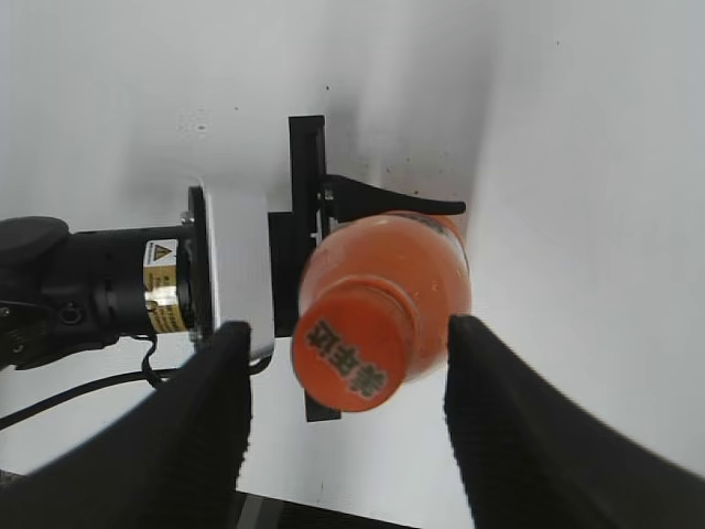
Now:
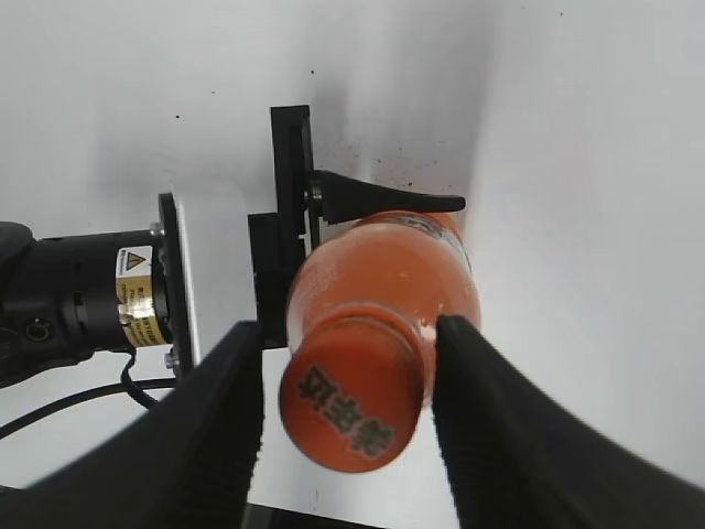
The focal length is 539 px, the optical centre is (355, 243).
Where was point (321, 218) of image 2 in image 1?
[331, 218]
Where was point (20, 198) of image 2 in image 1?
[50, 199]
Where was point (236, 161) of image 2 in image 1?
[253, 168]
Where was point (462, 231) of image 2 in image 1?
[463, 236]
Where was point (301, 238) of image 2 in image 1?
[313, 237]
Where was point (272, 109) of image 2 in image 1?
[290, 118]
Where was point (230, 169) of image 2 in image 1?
[248, 175]
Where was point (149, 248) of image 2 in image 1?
[174, 241]
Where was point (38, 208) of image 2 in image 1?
[66, 208]
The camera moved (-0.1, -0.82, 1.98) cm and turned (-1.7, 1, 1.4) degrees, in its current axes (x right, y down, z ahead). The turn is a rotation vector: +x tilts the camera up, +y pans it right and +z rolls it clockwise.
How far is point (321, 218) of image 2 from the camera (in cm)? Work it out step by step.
In image 1: (331, 218)
Lens distortion: small
With the camera's turn undone = (331, 218) rotated by (1.7, -1, -1.4) degrees = (321, 203)
Parallax in y = 203 - 218 = -15 px
Pixels from centre = 203 - 243 = -40 px
Depth = (focal length * move down - pixels from centre * move ahead) / parallax = (539 * (-0.82) - (-40) * 1.98) / (-15) = (-441.98 - (-79.2)) / (-15) = -362.78 / (-15) = 24.2 cm
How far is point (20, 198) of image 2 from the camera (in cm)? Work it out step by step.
In image 1: (50, 199)
Lens distortion: small
With the camera's turn undone = (50, 199) rotated by (1.7, -1, -1.4) degrees = (35, 190)
Parallax in x = 35 - 20 = 15 px
Pixels from centre = 35 - 355 = -320 px
Depth = (focal length * move right - pixels from centre * move ahead) / parallax = (539 * (-0.1) - (-320) * 1.98) / 15 = (-53.9 - (-633.6)) / 15 = 579.7 / 15 = 38.6 cm
